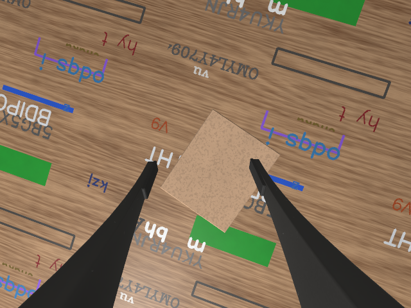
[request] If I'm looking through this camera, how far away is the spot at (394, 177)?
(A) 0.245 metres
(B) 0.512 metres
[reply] A
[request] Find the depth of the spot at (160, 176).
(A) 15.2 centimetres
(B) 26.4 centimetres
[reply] B
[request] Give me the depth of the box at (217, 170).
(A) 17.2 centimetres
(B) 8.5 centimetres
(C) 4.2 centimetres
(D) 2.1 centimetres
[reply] A
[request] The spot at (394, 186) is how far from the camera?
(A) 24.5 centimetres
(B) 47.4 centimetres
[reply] A
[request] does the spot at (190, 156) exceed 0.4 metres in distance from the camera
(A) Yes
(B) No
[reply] B
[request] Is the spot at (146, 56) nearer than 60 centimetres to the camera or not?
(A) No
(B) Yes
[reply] B
